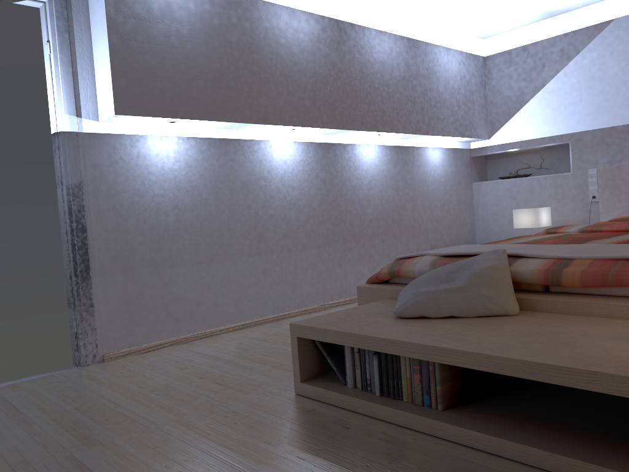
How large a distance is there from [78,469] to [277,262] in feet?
7.70

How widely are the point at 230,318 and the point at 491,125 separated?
3426 millimetres

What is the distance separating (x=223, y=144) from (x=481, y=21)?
2.82m

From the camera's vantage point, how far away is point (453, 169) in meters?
5.50

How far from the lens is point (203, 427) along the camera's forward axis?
6.63ft

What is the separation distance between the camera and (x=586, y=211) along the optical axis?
490cm

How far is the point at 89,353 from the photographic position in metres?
3.06

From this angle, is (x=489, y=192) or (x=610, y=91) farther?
(x=489, y=192)

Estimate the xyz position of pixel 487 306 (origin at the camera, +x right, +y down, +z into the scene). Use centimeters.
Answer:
(67, 28, 212)

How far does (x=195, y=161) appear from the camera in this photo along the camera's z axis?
11.6 ft

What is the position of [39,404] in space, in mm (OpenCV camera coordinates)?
(-1226, 752, 2430)

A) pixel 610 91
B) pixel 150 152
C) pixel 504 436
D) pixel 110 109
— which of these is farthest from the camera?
pixel 610 91

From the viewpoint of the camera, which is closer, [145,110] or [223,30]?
[145,110]

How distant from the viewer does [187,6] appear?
327cm

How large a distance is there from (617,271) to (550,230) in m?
2.12

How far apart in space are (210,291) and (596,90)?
147 inches

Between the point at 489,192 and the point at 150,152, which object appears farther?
the point at 489,192

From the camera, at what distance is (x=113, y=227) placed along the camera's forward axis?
10.4 feet

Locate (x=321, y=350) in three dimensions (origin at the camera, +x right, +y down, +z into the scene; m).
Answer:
(0.03, 0.48, 2.28)

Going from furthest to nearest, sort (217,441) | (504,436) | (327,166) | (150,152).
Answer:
(327,166) → (150,152) → (217,441) → (504,436)

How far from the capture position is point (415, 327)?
2.04 meters

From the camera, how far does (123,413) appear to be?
2238 mm

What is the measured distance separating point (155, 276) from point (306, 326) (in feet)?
4.80
